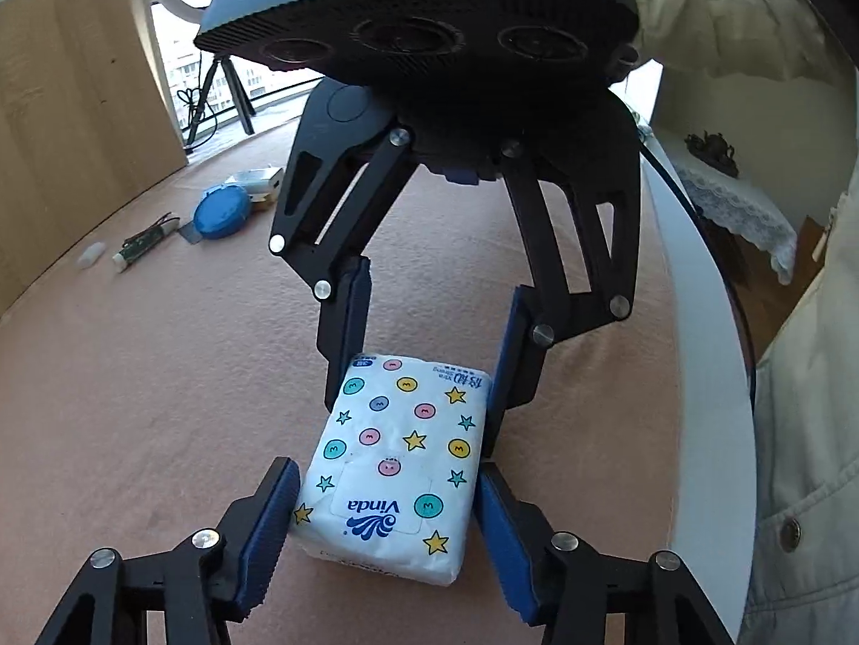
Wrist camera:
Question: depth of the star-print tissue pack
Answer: Roughly 10.2 centimeters.

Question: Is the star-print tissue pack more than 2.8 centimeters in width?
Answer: Yes.

